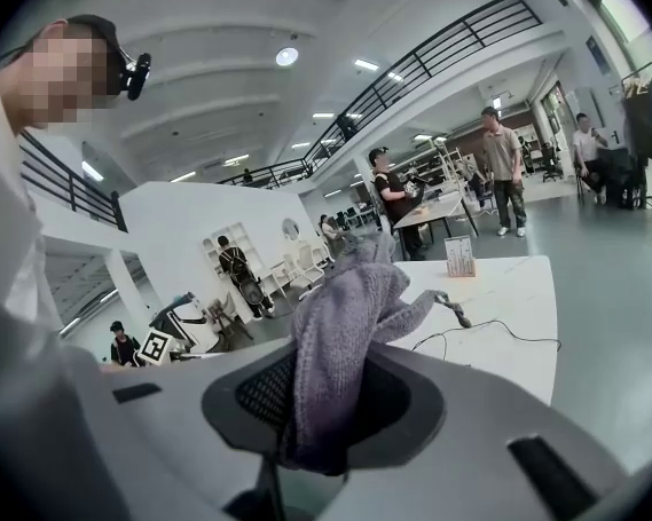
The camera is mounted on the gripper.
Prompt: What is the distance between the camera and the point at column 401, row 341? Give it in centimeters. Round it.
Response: about 43 cm

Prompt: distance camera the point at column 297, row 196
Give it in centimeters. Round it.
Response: about 445 cm

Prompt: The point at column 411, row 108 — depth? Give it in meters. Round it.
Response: about 2.57 m

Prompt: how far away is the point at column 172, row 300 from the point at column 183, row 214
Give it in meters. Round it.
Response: about 1.75 m

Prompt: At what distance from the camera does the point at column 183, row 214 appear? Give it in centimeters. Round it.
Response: about 296 cm

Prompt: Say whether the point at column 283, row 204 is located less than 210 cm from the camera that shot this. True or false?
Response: false

